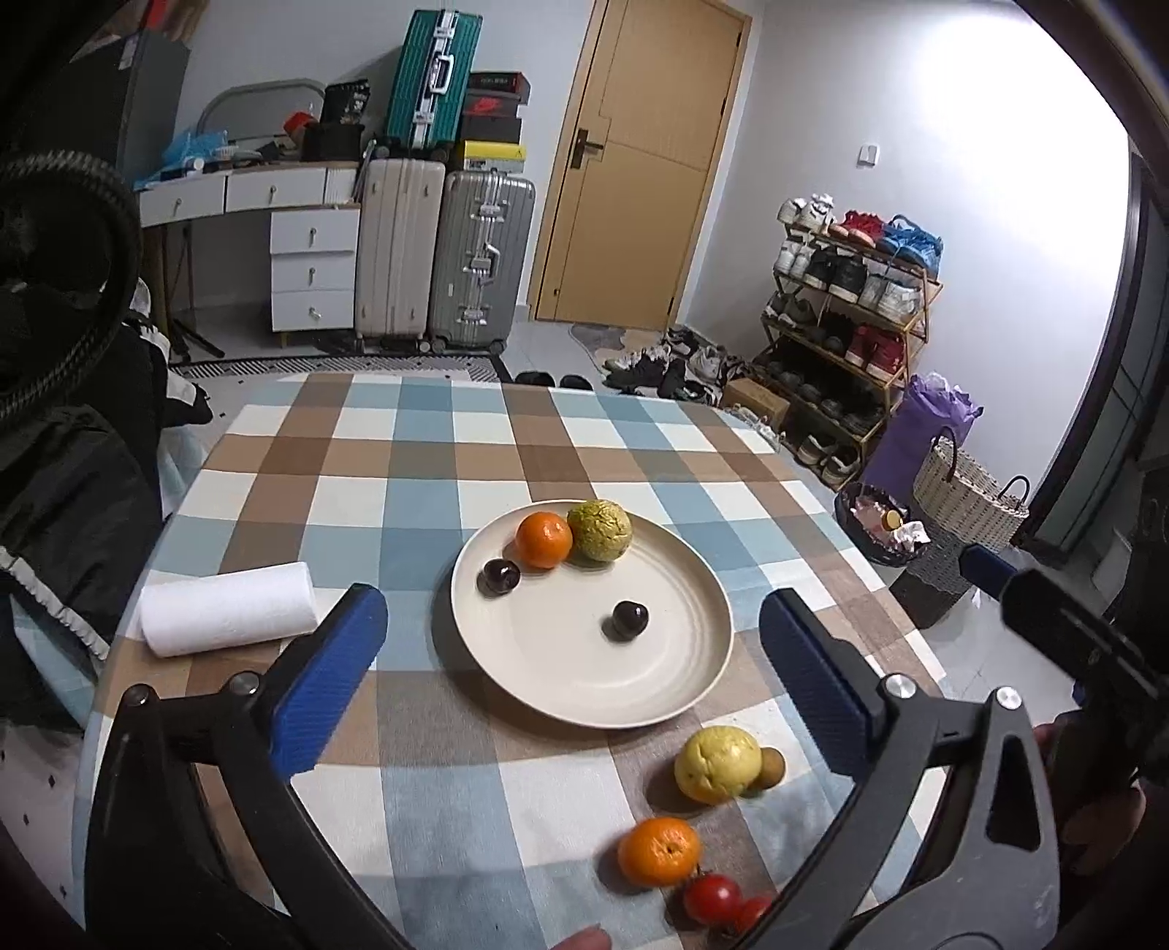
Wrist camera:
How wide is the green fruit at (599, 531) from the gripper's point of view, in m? approximately 0.051 meters
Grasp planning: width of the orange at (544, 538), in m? approximately 0.047 meters
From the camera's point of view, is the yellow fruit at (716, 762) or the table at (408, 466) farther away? the table
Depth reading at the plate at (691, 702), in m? approximately 0.259 meters
